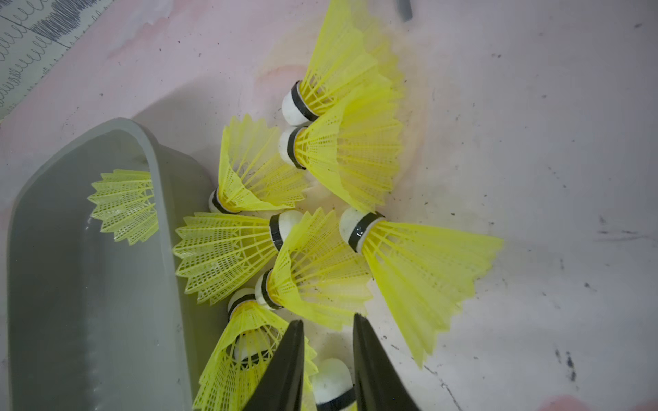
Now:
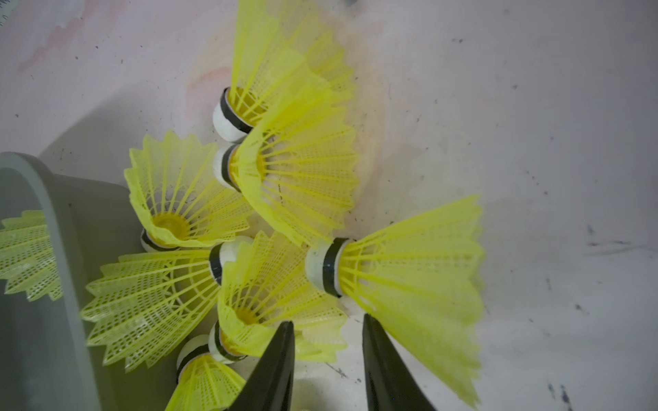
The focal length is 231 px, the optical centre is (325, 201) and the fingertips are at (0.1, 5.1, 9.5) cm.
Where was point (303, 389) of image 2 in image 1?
[333, 342]
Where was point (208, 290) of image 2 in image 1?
[266, 250]
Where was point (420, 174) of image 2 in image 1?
[455, 165]
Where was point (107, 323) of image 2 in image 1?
[191, 261]
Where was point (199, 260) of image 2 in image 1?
[260, 225]
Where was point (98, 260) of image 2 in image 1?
[181, 212]
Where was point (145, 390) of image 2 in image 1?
[203, 322]
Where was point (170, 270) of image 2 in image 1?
[238, 228]
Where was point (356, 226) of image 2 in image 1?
[394, 204]
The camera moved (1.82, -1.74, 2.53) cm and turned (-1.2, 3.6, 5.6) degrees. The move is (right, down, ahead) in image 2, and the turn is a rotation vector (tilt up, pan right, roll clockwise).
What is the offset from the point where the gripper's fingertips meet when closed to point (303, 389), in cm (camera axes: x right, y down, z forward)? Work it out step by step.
In image 1: (333, 342)
Lens distortion: small
With the camera's turn undone = (333, 342) rotated by (1.2, -3.6, -5.6) degrees = (332, 334)
Parallax in y = 334 − 389 = -55 px
Pixels from centre = 334 − 201 = 133 px
Depth = (focal length × move down − pixels from centre × move ahead) / parallax = (231 × (-1.74) − 133 × 2.53) / (-55) = (-401.94 − 336.49) / (-55) = -738.43 / (-55) = 13.4 cm
Right of the camera ≈ -1.3 cm
Down from the camera ≈ 10.2 cm
From the fingertips = (right, down, depth) − fingertips = (-1.3, 10.2, 13.4) − (0.1, 5.1, 9.5) = (-1.4, 5.1, 3.9) cm
Between the fingers? no
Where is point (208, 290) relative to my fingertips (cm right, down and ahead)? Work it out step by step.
In image 1: (266, 250)
Lens distortion: small
With the camera's turn undone = (266, 250) rotated by (1.2, -3.6, -5.6) degrees = (256, 252)
Parallax in x = 256 − 208 = 48 px
Pixels from centre = 256 − 325 = -69 px
Depth = (focal length × move right − pixels from centre × move ahead) / parallax = (231 × 1.82 − (-69) × 2.53) / 48 = (420.42 − (-174.57)) / 48 = 594.99 / 48 = 12.4 cm
Right of the camera ≈ -6.3 cm
Down from the camera ≈ 4.5 cm
From the fingertips = (right, down, depth) − fingertips = (-6.3, 4.5, 12.4) − (0.1, 5.1, 9.5) = (-6.4, -0.6, 2.9) cm
Between the fingers? no
